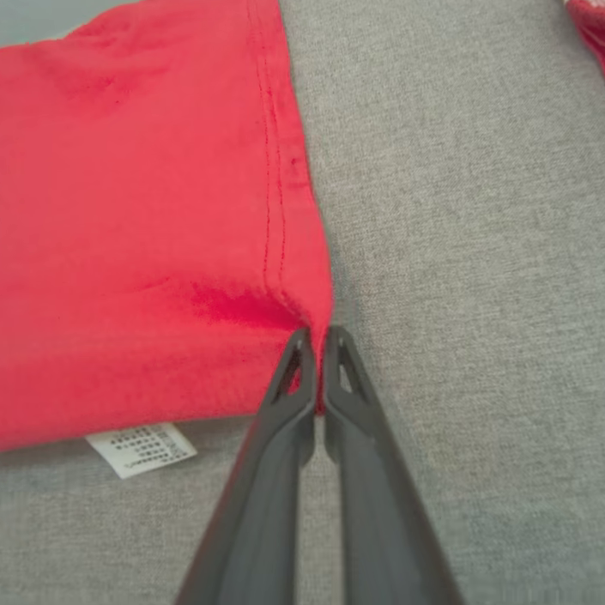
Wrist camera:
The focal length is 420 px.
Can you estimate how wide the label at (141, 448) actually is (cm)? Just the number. 1.6
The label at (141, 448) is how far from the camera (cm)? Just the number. 15.5
